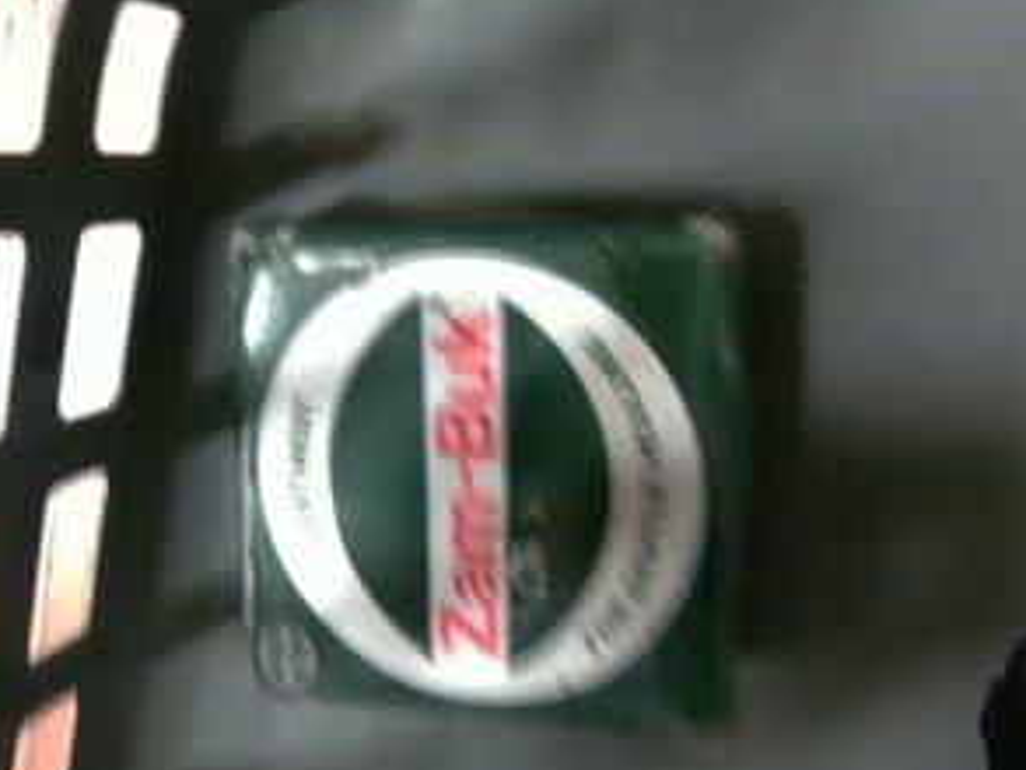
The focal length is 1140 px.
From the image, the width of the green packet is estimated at 62 mm.
